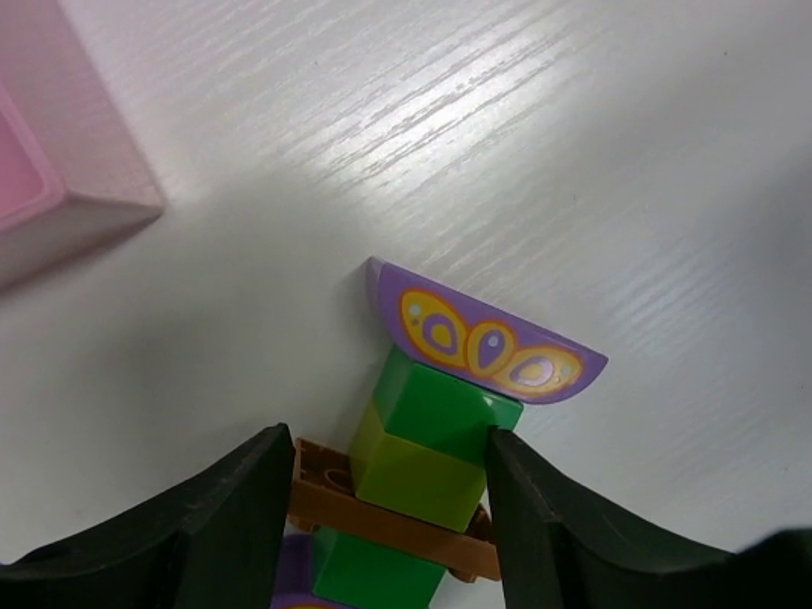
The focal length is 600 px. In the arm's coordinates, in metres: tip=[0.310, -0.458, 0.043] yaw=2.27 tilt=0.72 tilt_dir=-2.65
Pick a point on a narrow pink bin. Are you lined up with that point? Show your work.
Narrow pink bin: at (25, 137)
Spot straight below the gripper: (387, 439)
Error right in the picture ≈ -0.056 m
Error up in the picture ≈ 0.062 m
Picture right, in the arm's axes = (cos(yaw), sin(yaw)) = (cos(2.27), sin(2.27)) = (-0.644, 0.765)
Picture up, in the arm's axes = (-sin(yaw), cos(yaw)) = (-0.765, -0.644)
Move = error right * picture right + error up * picture up = -0.056 * (-0.644, 0.765) + 0.062 * (-0.765, -0.644) = (-0.011, -0.083) m
Goal = tip + move = (0.310, -0.458) + (-0.011, -0.083) = (0.299, -0.541) m
Distance to move = sqrt((-0.011)^2 + (-0.083)^2) = 0.084 m
Lined up (within 0.02 m)? 0.084 >= 0.02, so no
